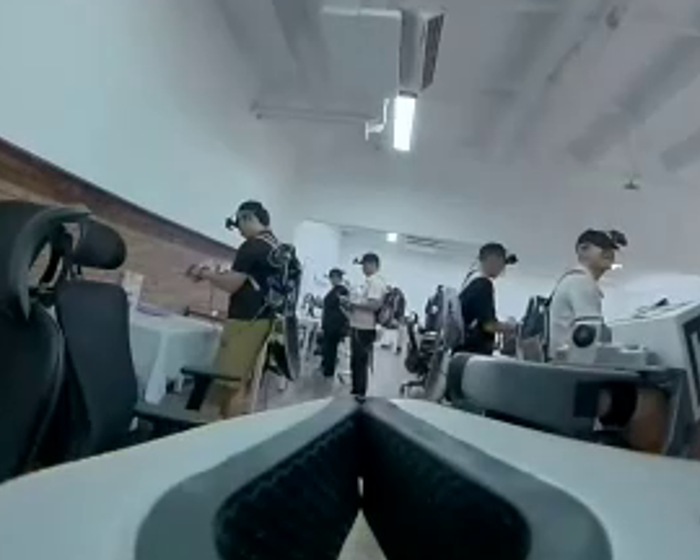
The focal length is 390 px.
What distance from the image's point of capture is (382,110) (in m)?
3.35

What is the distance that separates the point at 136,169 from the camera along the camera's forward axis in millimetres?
2252

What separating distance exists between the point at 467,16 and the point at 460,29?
0.580ft

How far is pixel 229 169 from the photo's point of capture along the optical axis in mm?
3537

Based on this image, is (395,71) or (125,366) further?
(395,71)

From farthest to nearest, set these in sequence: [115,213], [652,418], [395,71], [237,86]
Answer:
[237,86]
[395,71]
[115,213]
[652,418]

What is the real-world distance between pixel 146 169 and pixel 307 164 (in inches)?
116.23

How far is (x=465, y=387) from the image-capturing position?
0.677 feet

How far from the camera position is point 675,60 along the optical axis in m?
2.61

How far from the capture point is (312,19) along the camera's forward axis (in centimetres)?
280.0

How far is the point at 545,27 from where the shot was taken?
264.0 cm

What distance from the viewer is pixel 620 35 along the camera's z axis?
98.74 inches

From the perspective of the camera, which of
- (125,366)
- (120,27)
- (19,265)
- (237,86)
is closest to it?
(19,265)

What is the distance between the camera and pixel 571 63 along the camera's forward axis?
2.84 metres

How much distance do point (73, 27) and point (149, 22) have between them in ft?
2.01

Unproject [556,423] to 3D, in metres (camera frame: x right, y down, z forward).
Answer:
(0.102, 0.076, 0.184)

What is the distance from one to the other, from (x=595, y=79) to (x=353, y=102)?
8.285 feet

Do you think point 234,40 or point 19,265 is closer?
point 19,265

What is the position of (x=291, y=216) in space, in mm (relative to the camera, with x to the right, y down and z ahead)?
(-769, -822, 5049)

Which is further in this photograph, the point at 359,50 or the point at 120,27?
the point at 359,50

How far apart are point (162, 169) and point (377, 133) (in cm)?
223.9

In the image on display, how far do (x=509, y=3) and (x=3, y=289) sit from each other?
135.16 inches

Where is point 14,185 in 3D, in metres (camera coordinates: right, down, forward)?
(-1.571, -0.375, 1.476)
